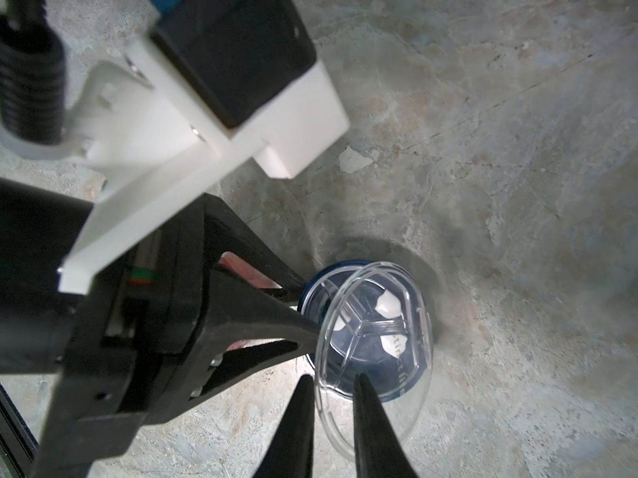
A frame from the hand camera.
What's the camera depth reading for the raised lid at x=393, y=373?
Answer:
15.3 cm.
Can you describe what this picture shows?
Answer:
A black robot gripper with a white bracket reaches toward a small round container with divided sections and a clear cover, on a mottled grey surface.
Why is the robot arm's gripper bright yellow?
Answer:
The gripper is actually black, not bright yellow.
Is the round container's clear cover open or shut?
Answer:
It's open.
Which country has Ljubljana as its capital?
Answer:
Slovenia
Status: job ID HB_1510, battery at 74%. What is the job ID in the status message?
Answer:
HB_1510
